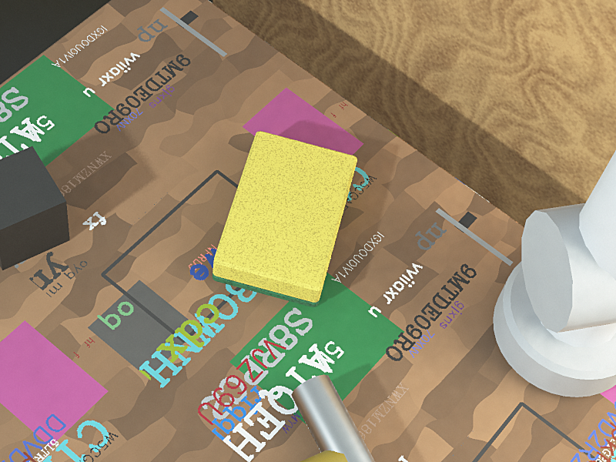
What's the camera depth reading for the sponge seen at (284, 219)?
Approximately 85.1 centimeters
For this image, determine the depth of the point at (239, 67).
Approximately 94.7 centimeters
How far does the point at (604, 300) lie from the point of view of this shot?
Approximately 74.3 centimeters
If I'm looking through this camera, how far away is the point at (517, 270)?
Approximately 84.1 centimeters
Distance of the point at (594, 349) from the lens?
Approximately 81.5 centimeters
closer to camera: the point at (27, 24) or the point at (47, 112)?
The point at (47, 112)
